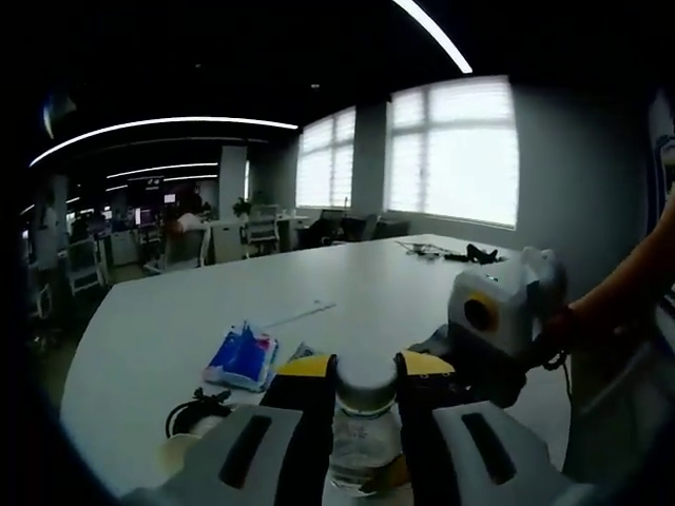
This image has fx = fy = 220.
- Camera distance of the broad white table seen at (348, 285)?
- ~0.692 m
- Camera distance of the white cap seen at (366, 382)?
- ~0.099 m
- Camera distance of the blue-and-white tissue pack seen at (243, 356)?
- ~0.293 m
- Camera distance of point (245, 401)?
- ~0.233 m
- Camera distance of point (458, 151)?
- ~2.144 m
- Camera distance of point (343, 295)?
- ~0.615 m
